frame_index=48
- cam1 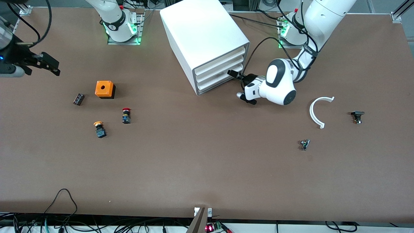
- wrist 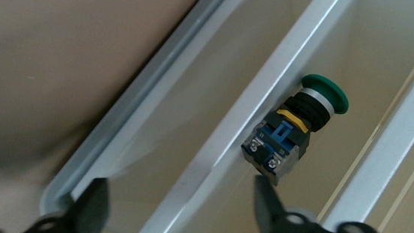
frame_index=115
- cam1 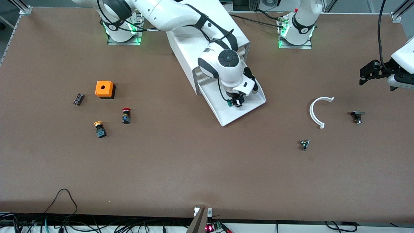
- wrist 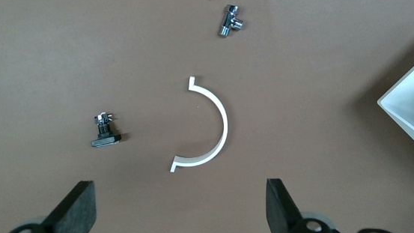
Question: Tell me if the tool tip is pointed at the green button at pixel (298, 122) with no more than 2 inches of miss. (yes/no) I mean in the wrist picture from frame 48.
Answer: No.

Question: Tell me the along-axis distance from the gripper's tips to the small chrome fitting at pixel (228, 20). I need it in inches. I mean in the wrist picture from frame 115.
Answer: 15 inches.

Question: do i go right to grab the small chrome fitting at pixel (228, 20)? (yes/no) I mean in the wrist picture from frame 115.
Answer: Yes.

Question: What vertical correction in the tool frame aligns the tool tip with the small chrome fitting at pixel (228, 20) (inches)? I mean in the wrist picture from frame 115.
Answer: 5 inches up.

